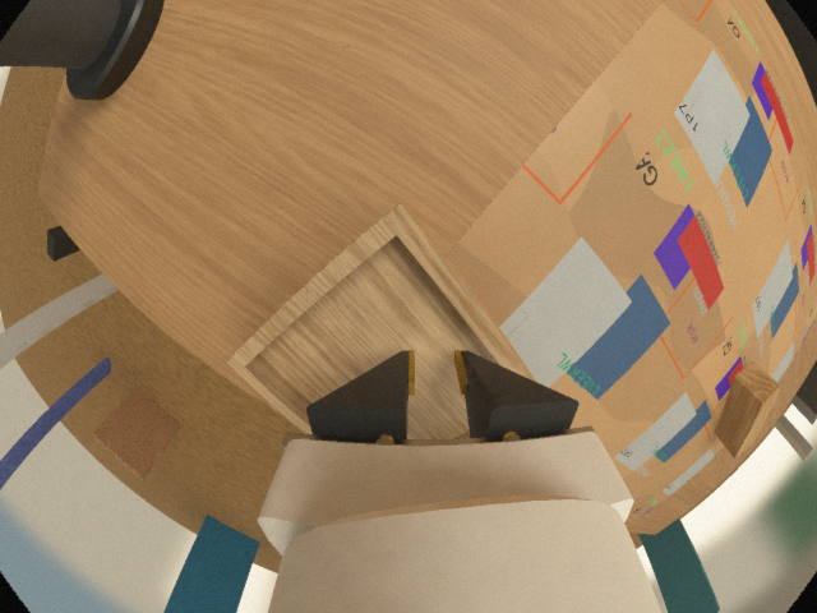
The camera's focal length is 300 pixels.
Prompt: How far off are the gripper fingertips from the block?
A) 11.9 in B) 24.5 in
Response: A) 11.9 in

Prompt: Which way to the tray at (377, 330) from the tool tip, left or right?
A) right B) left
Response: B) left

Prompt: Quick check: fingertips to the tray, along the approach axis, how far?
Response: 0.3 in

